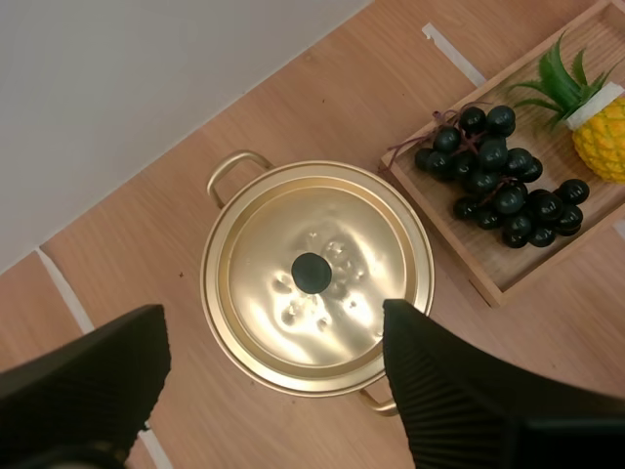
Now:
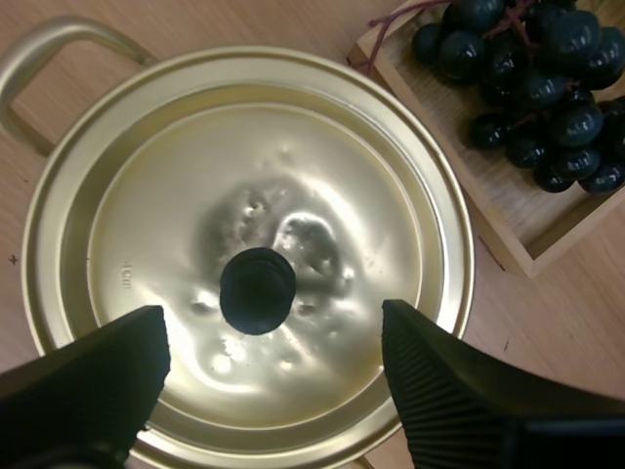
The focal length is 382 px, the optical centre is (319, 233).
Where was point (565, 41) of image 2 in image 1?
[489, 155]
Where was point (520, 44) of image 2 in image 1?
[473, 157]
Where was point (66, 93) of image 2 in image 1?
[223, 185]
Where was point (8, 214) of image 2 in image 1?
[183, 248]
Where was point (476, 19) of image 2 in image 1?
[443, 145]
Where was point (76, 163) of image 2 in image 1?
[234, 210]
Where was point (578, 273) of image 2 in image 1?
[552, 313]
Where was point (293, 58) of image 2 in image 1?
[337, 165]
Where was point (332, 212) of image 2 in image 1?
[354, 240]
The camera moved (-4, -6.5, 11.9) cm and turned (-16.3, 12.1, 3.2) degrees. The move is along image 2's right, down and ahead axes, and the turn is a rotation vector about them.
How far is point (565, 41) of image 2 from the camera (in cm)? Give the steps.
In image 1: (489, 155)
Lens distortion: small
Without the rotation = (489, 155) rotated by (16.3, -12.1, -3.2) degrees = (404, 33)
Disparity in x = 404 − 565 = -161 px
Pixels from centre = 404 − 319 = 85 px
Depth = (focal length × move right − pixels from centre × move ahead) / disparity = (382 × (-4) − 85 × 11.9) / (-161) = (-1528 − 1011.5) / (-161) = -2539.5 / (-161) = 15.8 cm
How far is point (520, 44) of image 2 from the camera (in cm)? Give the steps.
In image 1: (473, 157)
Lens distortion: small
Without the rotation = (473, 157) rotated by (16.3, -12.1, -3.2) degrees = (388, 35)
Disparity in x = 388 − 520 = -132 px
Pixels from centre = 388 − 319 = 69 px
Depth = (focal length × move right − pixels from centre × move ahead) / disparity = (382 × (-4) − 69 × 11.9) / (-132) = (-1528 − 821.1) / (-132) = -2349.1 / (-132) = 17.8 cm
